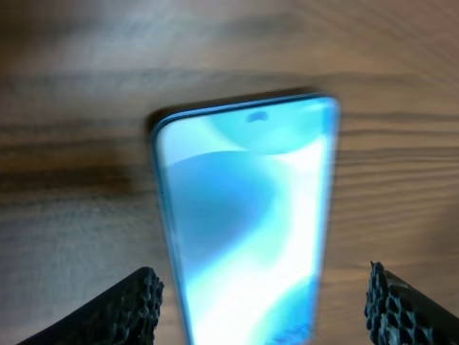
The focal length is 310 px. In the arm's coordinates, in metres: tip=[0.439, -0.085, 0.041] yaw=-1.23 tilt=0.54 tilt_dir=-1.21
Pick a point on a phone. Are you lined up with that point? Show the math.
Phone: pixel (243, 149)
Going straight down, the gripper lands at: (217, 224)
Gap right in the picture ≈ 0.011 m
Gap up in the picture ≈ 0.030 m
Picture right, in the arm's axes = (cos(yaw), sin(yaw)) = (cos(-1.23), sin(-1.23)) = (0.334, -0.942)
Picture up, in the arm's axes = (-sin(yaw), cos(yaw)) = (0.942, 0.334)
Move = gap right × picture right + gap up × picture up = 0.011 × (0.334, -0.942) + 0.030 × (0.942, 0.334) = (0.032, 0.000) m
Target = tip + move = (0.439, -0.085) + (0.032, 0.000) = (0.471, -0.085) m
Length of the move = √(0.032² + 0.000²) = 0.032 m
Lined up (within 0.02 m)? 0.032 ≥ 0.02, so no
